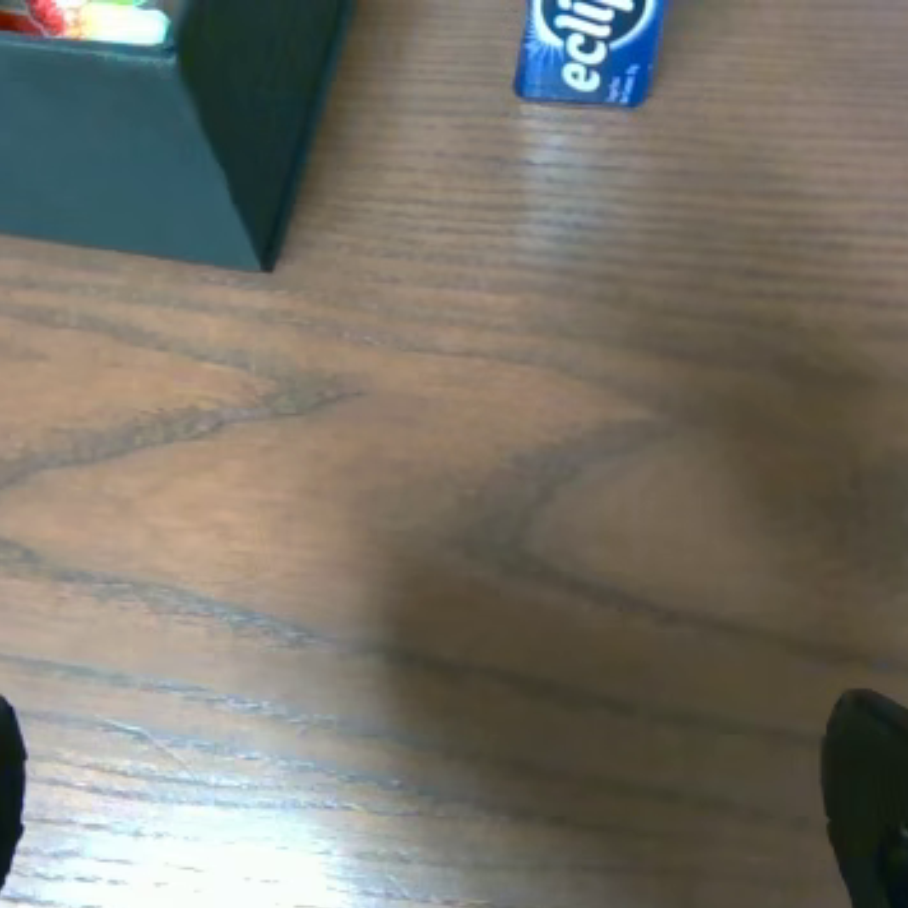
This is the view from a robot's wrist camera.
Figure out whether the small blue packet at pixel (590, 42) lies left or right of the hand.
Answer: right
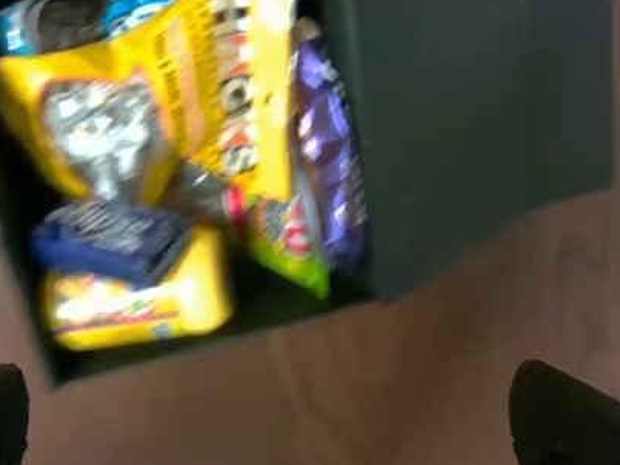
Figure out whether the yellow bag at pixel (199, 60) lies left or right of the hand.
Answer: left
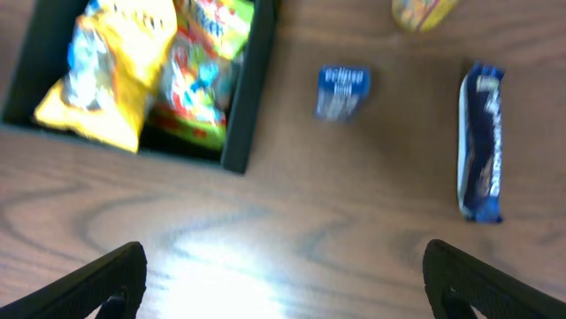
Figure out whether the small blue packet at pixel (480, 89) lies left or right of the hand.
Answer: right
